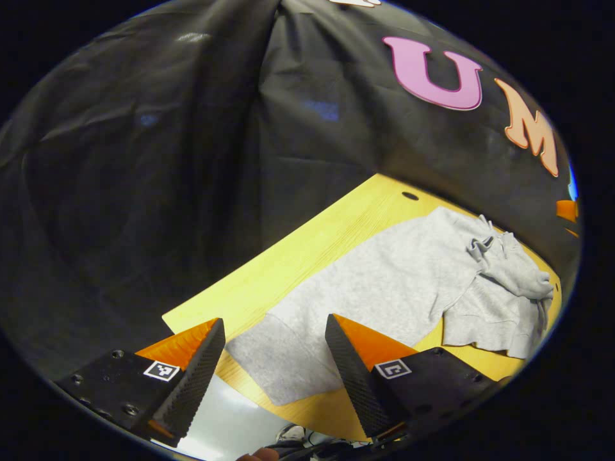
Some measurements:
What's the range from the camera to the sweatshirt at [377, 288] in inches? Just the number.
8.8
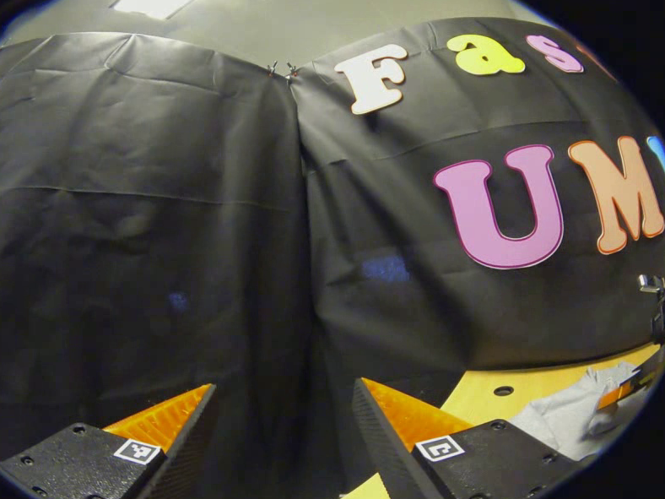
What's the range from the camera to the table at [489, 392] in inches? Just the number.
19.8
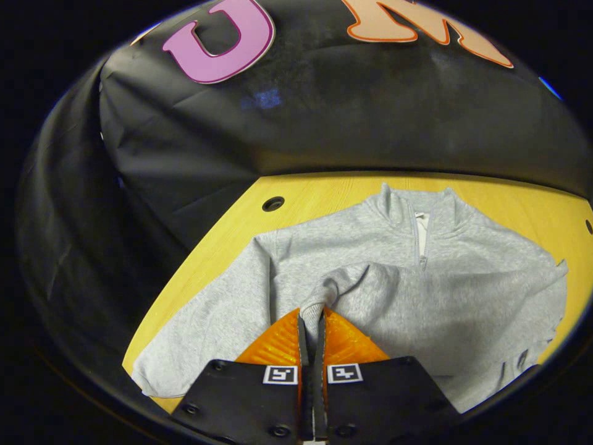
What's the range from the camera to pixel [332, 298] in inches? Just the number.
6.0
